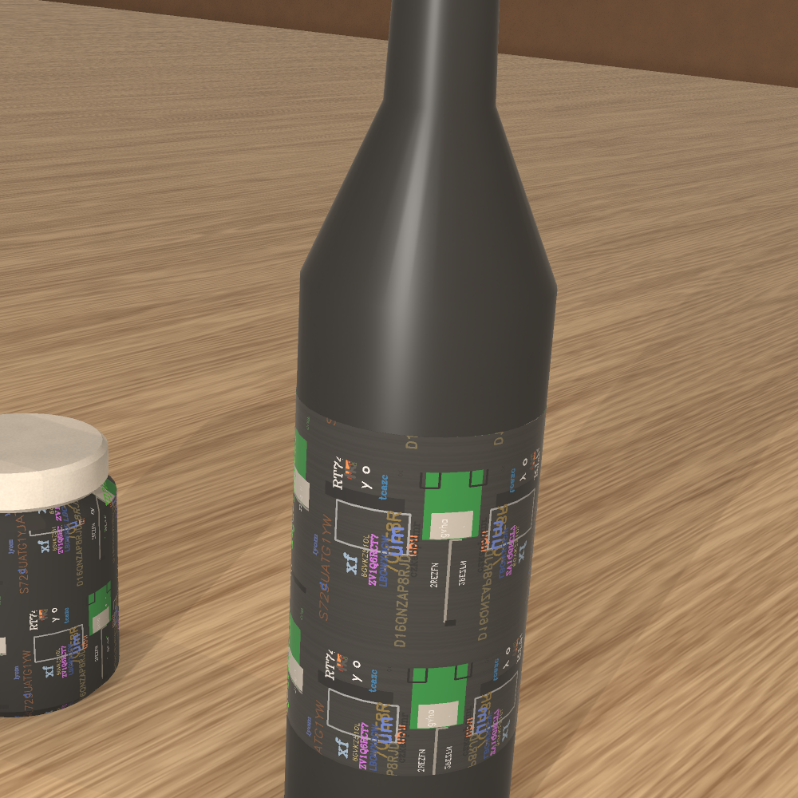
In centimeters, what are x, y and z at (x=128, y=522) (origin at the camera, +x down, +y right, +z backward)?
(6.1, -13.4, -66.2)

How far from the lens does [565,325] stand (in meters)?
1.058

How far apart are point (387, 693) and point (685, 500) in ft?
1.213

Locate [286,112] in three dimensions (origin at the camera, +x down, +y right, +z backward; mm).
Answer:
(-484, -190, -2252)

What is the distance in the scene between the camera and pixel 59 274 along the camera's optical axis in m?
1.124

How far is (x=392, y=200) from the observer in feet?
1.188

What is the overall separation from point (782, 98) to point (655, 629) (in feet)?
8.595

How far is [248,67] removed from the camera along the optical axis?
2998 mm

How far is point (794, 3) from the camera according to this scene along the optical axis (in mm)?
3220

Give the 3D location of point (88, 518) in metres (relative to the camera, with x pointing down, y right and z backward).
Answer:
(0.043, -0.112, -0.480)

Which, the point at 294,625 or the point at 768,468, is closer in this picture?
the point at 294,625

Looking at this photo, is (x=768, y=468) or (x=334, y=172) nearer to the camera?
(x=768, y=468)

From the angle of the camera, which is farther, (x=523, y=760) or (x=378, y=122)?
(x=523, y=760)

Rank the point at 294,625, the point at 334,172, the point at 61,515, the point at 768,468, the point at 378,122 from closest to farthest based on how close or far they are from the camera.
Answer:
1. the point at 378,122
2. the point at 294,625
3. the point at 61,515
4. the point at 768,468
5. the point at 334,172

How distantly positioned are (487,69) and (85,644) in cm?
26.3

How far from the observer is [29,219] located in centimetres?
133.1

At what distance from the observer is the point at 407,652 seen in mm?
391

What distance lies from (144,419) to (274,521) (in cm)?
16.6

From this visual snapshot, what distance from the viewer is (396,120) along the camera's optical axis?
36.6cm

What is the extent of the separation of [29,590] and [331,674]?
13.2 cm

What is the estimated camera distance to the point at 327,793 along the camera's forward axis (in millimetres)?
415

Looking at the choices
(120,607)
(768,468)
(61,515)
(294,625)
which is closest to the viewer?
(294,625)
